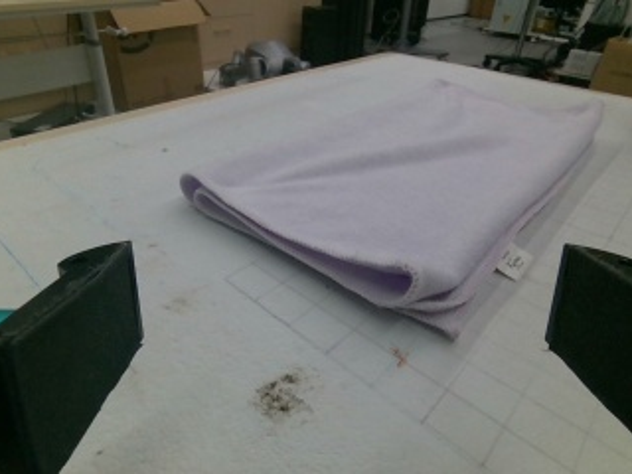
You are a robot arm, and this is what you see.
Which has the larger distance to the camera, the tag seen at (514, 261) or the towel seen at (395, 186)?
towel
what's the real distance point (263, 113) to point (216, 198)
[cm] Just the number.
22.0
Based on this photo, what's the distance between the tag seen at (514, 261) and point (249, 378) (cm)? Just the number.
16.9
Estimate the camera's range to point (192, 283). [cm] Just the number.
22.2
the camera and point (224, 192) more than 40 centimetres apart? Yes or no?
no
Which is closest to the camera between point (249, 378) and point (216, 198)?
point (249, 378)
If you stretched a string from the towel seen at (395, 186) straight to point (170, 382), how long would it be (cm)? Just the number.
21.2
